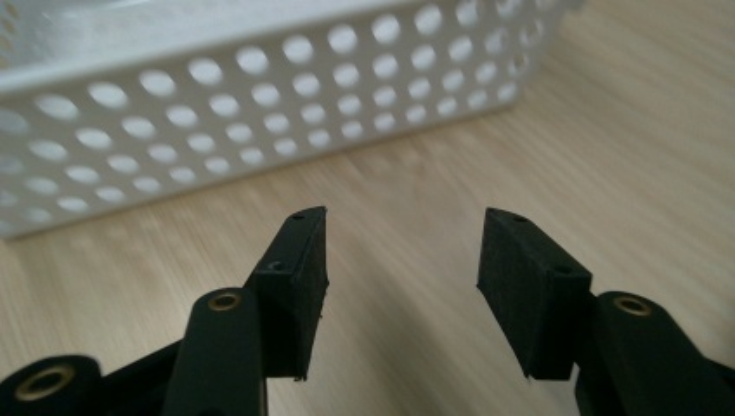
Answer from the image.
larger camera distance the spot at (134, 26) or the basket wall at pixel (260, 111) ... The spot at (134, 26).
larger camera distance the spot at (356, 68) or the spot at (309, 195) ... The spot at (309, 195).
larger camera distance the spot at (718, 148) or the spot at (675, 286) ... The spot at (718, 148).
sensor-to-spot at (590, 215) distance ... 6.0 inches.
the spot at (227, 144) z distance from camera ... 5.9 inches.
